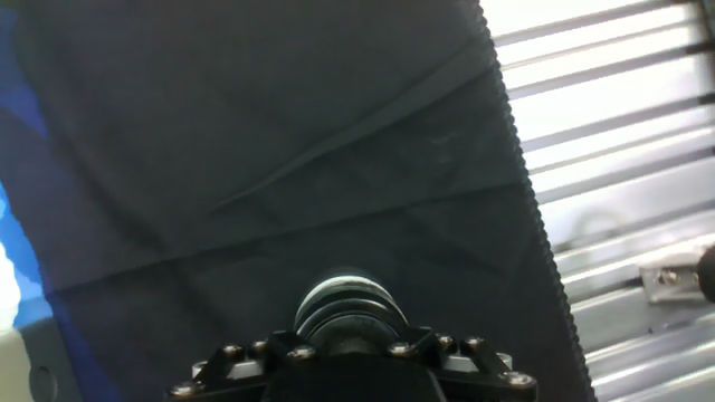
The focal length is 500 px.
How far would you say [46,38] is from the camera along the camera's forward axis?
0.330m

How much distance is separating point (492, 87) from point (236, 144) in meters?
0.185

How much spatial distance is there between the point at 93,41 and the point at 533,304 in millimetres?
350

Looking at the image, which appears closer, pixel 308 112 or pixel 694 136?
pixel 308 112

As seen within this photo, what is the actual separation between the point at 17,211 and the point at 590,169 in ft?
1.291

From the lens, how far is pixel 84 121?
33.3 cm

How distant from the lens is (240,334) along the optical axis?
1.119ft

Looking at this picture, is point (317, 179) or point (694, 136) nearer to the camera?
point (317, 179)

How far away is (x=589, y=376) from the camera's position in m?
0.365

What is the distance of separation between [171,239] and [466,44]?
0.245 meters

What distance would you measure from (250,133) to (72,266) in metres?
0.144

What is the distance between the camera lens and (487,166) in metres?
0.360

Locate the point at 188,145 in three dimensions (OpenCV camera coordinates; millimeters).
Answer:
(-115, -34, 339)

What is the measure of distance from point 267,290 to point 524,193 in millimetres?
194

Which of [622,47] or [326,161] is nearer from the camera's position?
[326,161]

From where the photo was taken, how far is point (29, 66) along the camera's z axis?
1.080 ft

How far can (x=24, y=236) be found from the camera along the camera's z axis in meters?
0.328

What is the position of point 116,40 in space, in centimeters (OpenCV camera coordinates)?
(-16.1, -10.3, 33.5)

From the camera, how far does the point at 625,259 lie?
37.2cm

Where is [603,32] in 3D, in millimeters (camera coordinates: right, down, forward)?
(179, -121, 374)

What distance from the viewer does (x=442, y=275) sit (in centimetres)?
35.5
